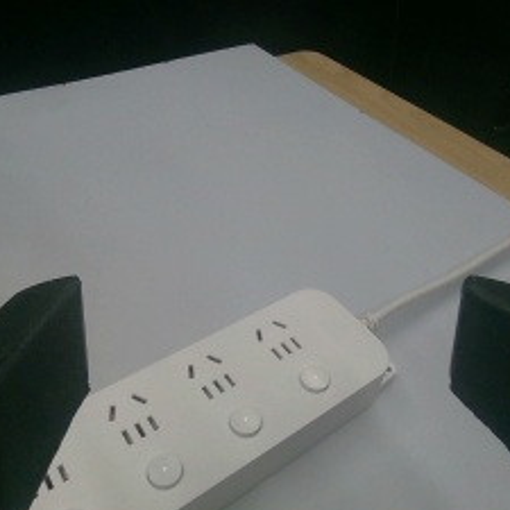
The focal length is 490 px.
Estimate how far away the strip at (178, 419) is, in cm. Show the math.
True size ≈ 7.2 cm
Endpoints: (144, 370), (233, 499)
Apparent size = sqrt((233 - 144)^2 + (499 - 370)^2) = 157 px
Distance = focal length * true size / apparent size = 490 * 7.2 / 157 = 22.5 cm
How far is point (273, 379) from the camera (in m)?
0.24
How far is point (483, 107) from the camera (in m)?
1.70
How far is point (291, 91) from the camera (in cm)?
54.3
